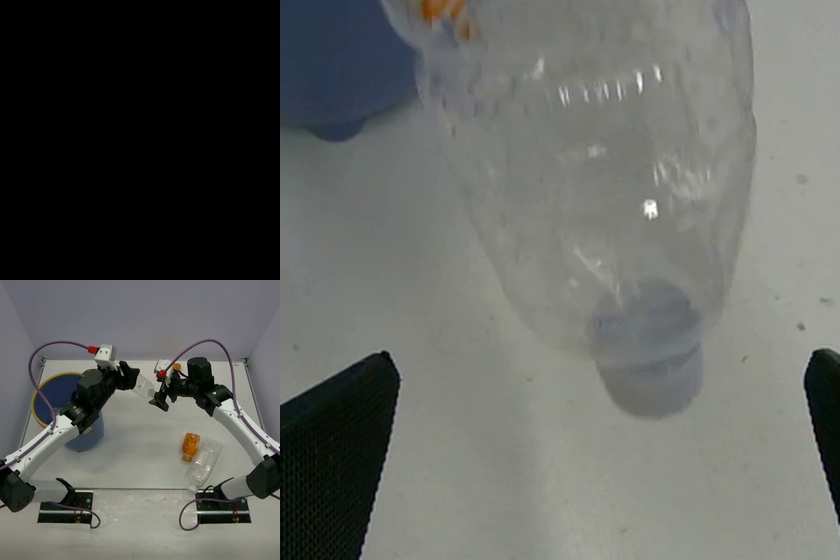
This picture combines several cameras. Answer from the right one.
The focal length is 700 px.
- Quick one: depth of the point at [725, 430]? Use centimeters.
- I'd say 42.4cm.
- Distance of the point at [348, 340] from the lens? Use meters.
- I'd estimate 0.411m.
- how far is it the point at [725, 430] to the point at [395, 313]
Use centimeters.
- Best guess: 21.2cm.
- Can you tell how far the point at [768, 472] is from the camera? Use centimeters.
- Roughly 41.9cm from the viewpoint.
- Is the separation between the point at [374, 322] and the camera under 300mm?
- nope
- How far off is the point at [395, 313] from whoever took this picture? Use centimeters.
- I'd say 41.9cm.
